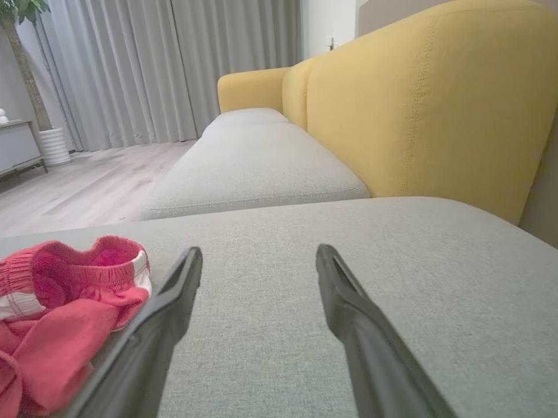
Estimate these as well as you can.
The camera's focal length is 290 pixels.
1. Find the depth of the surface at x=454, y=241. [centimeters]
Approx. 35.3 centimetres.
2. Guess how far the surface at x=61, y=296 is from the lens. [centimeters]
Approx. 22.0 centimetres.
3. Depth reading at the surface at x=87, y=151 (centimeters)?
Approx. 366.8 centimetres.
4. Judging from the image, how far is the surface at x=310, y=22 from the surface at x=61, y=296 (centimeters)?
Approx. 329.8 centimetres.
